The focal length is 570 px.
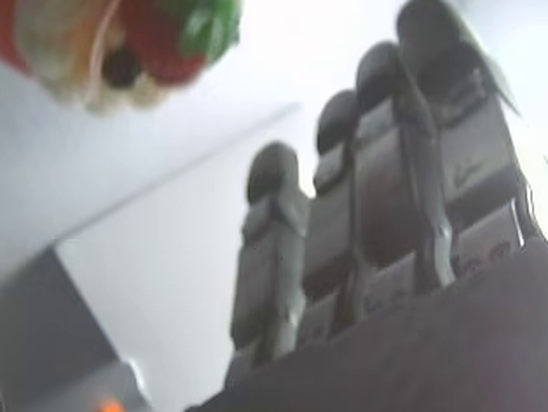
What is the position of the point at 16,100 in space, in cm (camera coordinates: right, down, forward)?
(-8.2, -3.4, 18.8)

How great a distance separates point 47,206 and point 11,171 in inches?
1.16

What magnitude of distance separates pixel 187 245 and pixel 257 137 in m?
0.067

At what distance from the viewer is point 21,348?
1.006 feet

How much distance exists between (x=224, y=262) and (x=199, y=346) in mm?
38

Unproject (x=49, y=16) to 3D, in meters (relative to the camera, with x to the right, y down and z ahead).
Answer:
(-0.045, -0.038, 0.118)

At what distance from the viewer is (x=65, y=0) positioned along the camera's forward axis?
11.6 cm

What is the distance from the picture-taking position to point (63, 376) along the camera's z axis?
366mm

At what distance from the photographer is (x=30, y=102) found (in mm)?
192

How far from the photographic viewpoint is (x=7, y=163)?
0.674 ft

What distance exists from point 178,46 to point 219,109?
0.462 feet

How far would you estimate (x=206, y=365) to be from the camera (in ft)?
0.741

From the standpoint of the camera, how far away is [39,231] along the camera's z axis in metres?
0.244

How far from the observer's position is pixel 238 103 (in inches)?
10.39

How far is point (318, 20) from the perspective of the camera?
0.839 feet

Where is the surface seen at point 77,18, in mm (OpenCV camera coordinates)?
(-39, -38, 119)
